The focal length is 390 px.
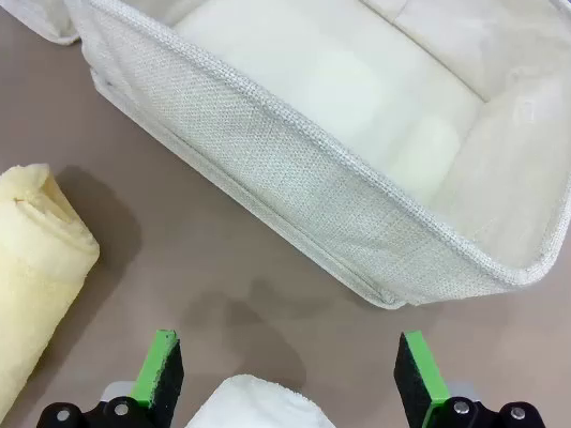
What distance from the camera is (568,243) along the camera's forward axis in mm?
290

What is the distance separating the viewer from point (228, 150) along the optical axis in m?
0.18

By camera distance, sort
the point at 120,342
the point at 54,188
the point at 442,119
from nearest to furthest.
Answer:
the point at 54,188 → the point at 120,342 → the point at 442,119

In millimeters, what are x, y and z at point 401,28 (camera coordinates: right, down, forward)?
(95, -157, 291)

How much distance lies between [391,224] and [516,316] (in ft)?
0.69

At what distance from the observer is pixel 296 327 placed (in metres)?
0.24

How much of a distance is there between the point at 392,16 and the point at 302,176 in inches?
8.51

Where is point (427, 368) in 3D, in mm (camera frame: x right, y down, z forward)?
(43, 47, 107)

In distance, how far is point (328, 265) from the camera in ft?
0.81

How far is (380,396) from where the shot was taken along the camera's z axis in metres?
0.24

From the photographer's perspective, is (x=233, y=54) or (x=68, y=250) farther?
(x=233, y=54)

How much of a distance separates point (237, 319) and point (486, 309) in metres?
0.19

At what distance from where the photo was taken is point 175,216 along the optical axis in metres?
0.24

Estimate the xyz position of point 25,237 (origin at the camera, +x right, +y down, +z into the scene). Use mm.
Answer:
(-130, 10, 164)

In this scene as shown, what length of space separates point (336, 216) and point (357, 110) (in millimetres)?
130

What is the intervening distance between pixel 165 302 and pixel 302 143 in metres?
0.15

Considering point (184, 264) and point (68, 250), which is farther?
point (184, 264)

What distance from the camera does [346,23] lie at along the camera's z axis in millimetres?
282

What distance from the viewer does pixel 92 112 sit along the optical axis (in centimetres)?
24.5

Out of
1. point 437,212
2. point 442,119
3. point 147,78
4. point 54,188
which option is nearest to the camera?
point 147,78

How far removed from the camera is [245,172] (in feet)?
0.63

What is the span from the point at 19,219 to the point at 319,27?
244 millimetres

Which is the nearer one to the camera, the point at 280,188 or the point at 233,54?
the point at 280,188
